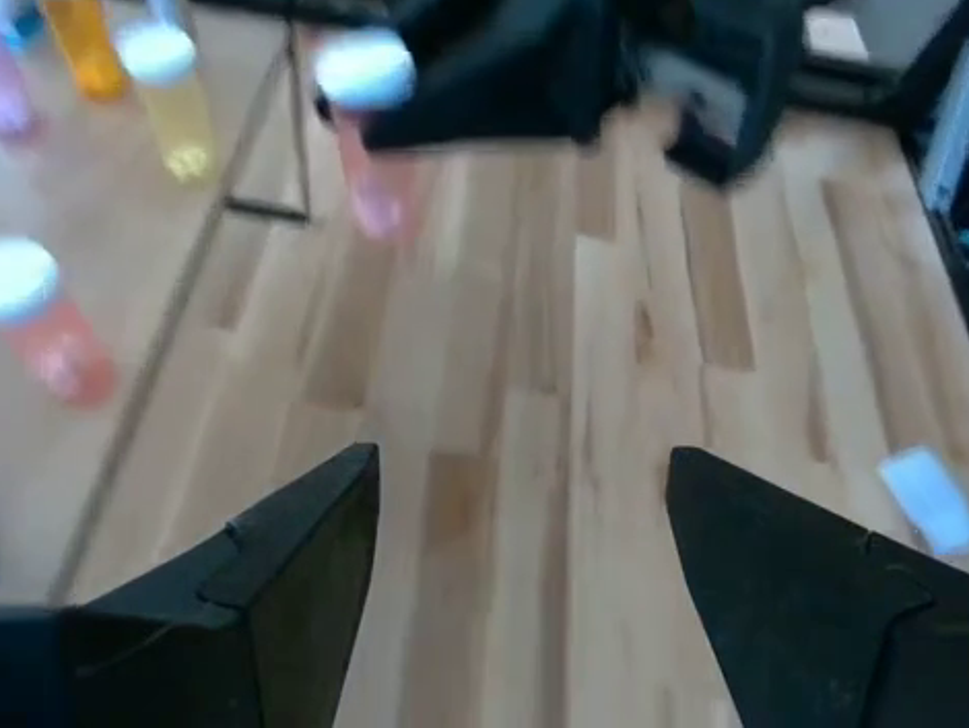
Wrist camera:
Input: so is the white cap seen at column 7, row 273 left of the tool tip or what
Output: Yes.
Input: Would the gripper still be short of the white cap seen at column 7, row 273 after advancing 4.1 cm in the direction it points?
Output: Yes.
